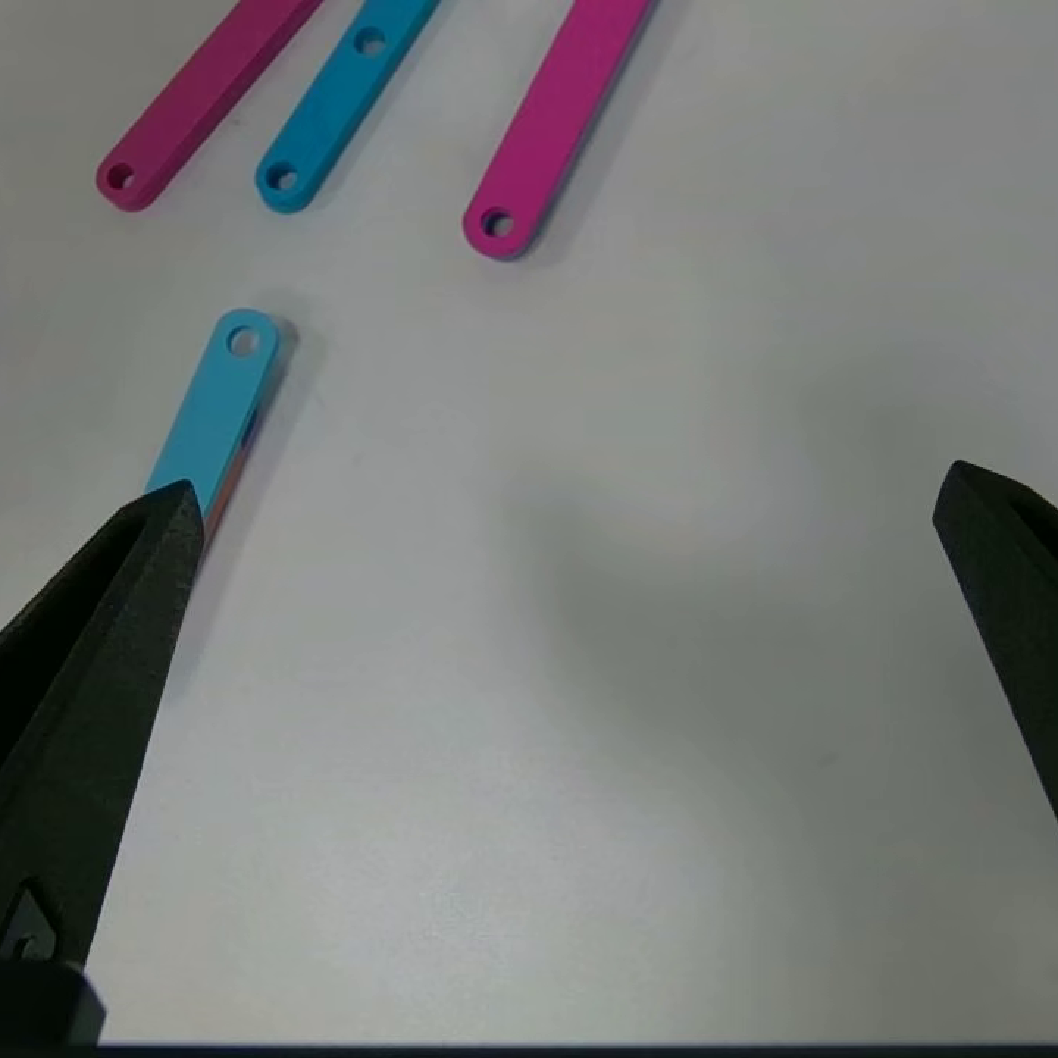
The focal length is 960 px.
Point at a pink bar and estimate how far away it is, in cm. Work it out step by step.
Location: (557, 112)
Edge pixels: (520, 103), (584, 136)
Apparent span = sqrt((584 - 520)**2 + (136 - 103)**2) = 72 px
Real span ~ 2.1 cm
Depth = focal length * real span / apparent span = 960 * 2.1 / 72 = 28.0 cm
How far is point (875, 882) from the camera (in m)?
0.24
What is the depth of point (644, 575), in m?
0.26
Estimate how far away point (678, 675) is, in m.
0.25
